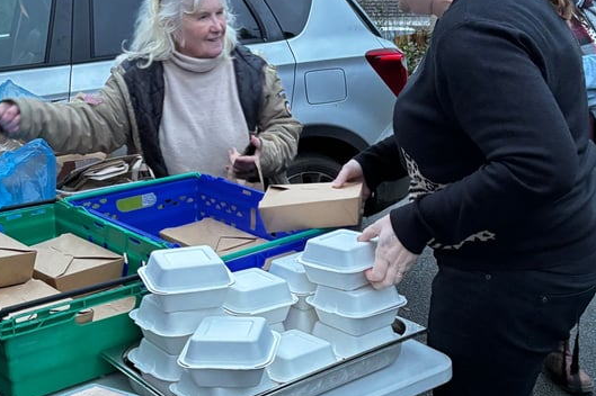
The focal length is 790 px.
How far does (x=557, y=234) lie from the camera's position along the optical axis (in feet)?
5.19

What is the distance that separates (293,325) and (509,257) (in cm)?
49

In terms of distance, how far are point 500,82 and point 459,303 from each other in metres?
0.53

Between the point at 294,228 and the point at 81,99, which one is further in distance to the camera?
the point at 81,99

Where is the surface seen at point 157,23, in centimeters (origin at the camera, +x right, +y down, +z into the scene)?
(-51, -63, 286)

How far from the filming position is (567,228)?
1585 mm

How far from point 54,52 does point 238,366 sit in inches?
111

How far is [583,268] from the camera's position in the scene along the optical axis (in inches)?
64.2

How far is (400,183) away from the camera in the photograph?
173 inches

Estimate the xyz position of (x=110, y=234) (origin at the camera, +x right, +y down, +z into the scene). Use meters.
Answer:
(-0.50, 0.10, 2.09)

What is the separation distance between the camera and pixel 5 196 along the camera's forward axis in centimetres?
250

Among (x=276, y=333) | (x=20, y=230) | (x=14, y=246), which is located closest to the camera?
(x=276, y=333)

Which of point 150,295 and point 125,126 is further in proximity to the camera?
point 125,126

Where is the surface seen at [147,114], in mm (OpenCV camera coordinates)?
(-539, -299, 2817)

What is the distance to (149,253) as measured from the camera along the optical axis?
191 centimetres

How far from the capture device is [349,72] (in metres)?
4.37

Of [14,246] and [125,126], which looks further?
[125,126]

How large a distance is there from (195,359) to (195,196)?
1320 millimetres

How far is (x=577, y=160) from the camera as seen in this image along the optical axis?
4.62 ft

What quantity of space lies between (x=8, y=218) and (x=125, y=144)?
2.32ft

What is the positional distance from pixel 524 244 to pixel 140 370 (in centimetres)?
82

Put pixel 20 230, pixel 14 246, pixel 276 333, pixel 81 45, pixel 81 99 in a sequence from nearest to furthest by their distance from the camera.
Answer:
pixel 276 333, pixel 14 246, pixel 20 230, pixel 81 99, pixel 81 45

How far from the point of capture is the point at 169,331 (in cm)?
153
